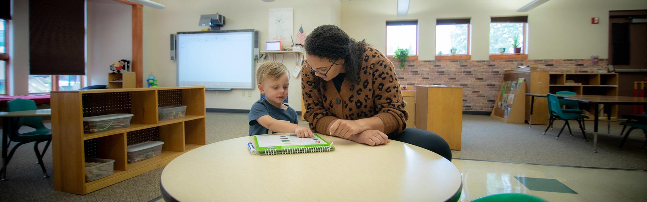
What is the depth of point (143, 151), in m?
2.707
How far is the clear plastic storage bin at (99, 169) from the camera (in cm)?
222.7
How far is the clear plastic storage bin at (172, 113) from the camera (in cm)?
295.4
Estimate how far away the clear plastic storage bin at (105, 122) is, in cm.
226.0
